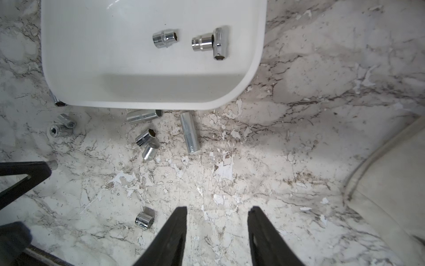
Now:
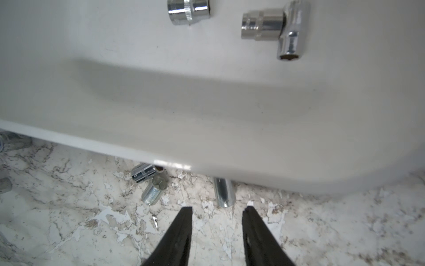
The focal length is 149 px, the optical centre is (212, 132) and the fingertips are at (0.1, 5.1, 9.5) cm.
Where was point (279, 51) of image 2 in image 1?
[213, 55]
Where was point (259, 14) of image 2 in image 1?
[199, 37]
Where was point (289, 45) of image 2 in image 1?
[217, 50]
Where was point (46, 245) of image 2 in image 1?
[78, 208]
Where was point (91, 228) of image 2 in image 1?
[109, 189]
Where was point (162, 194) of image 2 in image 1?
[156, 154]
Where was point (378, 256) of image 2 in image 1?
[294, 178]
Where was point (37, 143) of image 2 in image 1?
[76, 132]
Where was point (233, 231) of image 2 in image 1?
[202, 175]
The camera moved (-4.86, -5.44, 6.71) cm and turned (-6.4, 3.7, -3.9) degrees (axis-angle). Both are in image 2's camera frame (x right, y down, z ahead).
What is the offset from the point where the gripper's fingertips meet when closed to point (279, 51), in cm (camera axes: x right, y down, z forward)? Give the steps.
In image 1: (213, 55)
Lens distortion: small
Without the rotation = (213, 55) rotated by (6.4, -3.7, 3.9) degrees = (209, 32)
Parallax in x = 209 - 279 = -70 px
Pixels from centre = 209 - 212 = -3 px
Depth = (focal length * move right - pixels from centre * move ahead) / parallax = (149 * (-4.86) - (-3) * 6.71) / (-70) = (-724.14 - (-20.13)) / (-70) = -704.01 / (-70) = 10.1 cm
Right of the camera ~ 4.5 cm
Down from the camera ~ -5.1 cm
From the fingertips = (right, down, depth) - fingertips = (4.5, -5.1, 10.1) - (0.1, 5.1, 9.5) = (4.4, -10.2, 0.6) cm
Between the fingers? no
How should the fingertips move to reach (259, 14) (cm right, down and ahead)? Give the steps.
In image 1: (199, 37)
Lens distortion: small
Without the rotation = (199, 37) rotated by (6.4, -3.7, 3.9) degrees = (195, 10)
Parallax in x = 195 - 259 = -64 px
Pixels from centre = 195 - 212 = -17 px
Depth = (focal length * move right - pixels from centre * move ahead) / parallax = (149 * (-4.86) - (-17) * 6.71) / (-64) = (-724.14 - (-114.07)) / (-64) = -610.07 / (-64) = 9.5 cm
Right of the camera ~ 3.0 cm
Down from the camera ~ -7.0 cm
From the fingertips = (right, down, depth) - fingertips = (3.0, -7.0, 9.5) - (0.1, 5.1, 9.5) = (2.9, -12.1, 0.0) cm
Between the fingers? no
